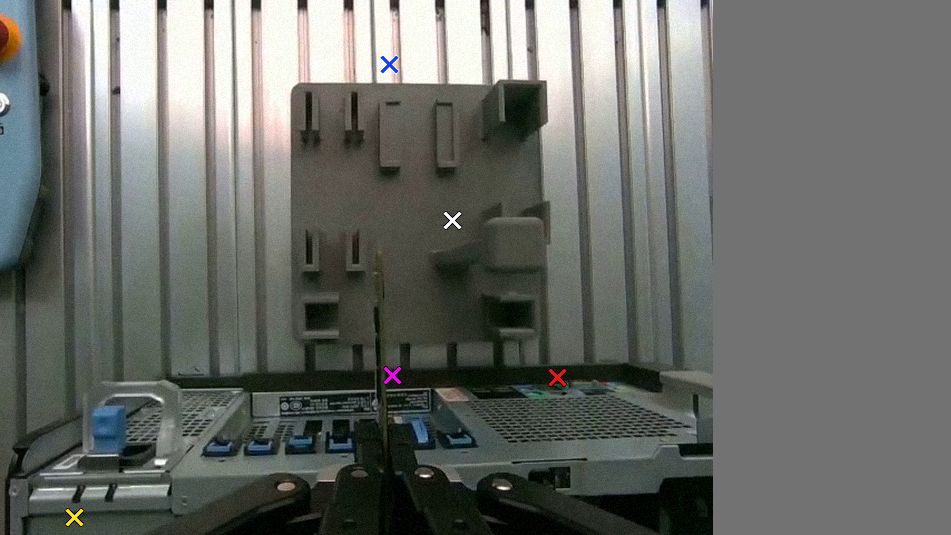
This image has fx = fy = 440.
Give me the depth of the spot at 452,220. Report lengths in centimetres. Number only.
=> 36.8
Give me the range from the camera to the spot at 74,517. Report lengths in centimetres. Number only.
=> 19.7
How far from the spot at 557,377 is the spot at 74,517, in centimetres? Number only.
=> 33.3
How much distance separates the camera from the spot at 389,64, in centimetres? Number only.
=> 37.8
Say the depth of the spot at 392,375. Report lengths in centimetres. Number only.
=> 35.6
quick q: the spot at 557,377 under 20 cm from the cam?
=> no
